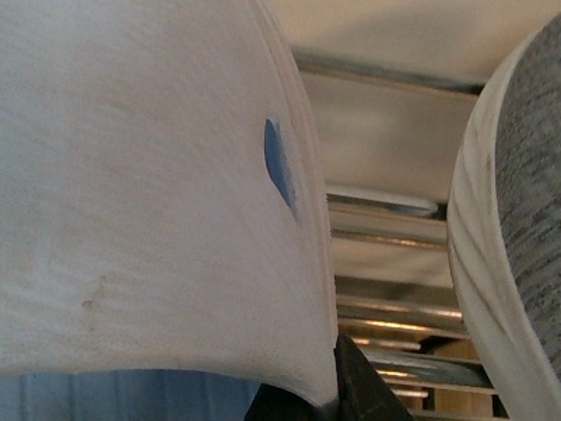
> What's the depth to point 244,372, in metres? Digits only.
0.069
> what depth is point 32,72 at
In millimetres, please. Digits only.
68
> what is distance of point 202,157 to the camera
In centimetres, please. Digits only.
7.3
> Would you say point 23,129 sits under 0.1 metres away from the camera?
yes
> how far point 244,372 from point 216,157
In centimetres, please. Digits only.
2.8
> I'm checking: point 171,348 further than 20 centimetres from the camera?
no
